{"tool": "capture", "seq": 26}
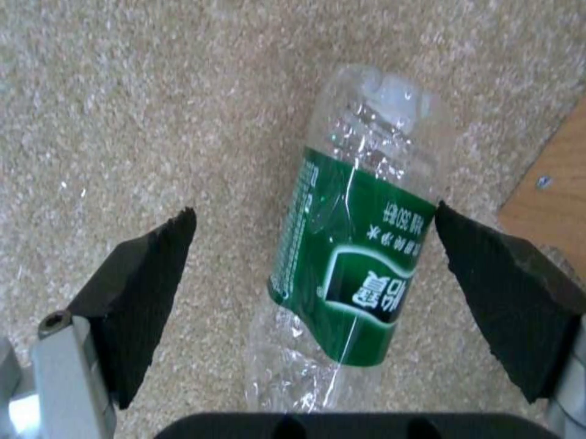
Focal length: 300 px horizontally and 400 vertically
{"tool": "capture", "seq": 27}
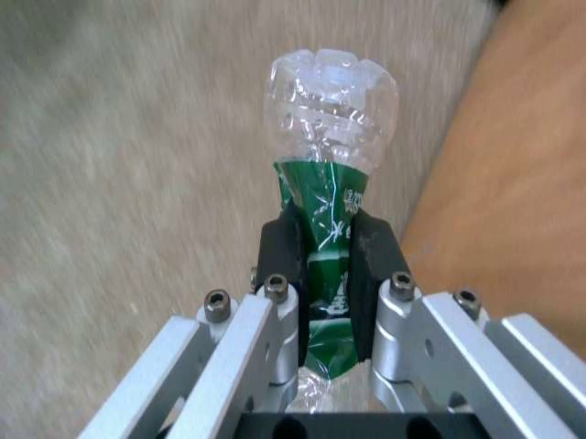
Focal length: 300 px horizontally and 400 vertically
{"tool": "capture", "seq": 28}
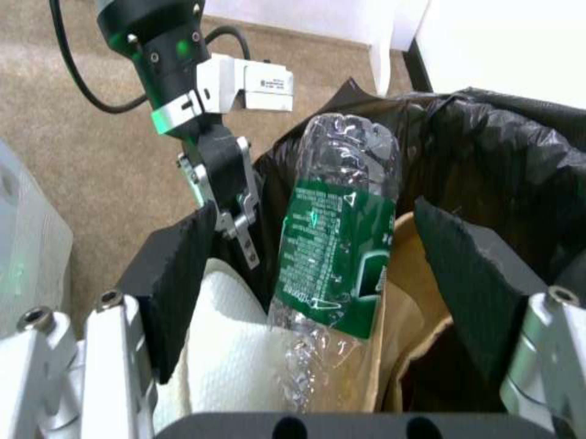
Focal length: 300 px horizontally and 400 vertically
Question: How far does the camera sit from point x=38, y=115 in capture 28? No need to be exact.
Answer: 0.56 m

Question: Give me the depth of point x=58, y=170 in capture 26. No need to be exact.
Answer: 0.16 m

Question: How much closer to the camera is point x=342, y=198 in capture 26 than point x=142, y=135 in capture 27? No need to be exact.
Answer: 0.23 m

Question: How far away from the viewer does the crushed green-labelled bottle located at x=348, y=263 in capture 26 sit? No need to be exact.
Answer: 0.11 m

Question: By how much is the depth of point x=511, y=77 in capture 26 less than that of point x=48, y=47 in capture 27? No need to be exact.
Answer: 0.16 m

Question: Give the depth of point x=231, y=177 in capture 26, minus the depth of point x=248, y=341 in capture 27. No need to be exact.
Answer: 0.10 m

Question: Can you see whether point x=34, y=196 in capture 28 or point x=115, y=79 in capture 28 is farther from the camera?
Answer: point x=115, y=79 in capture 28

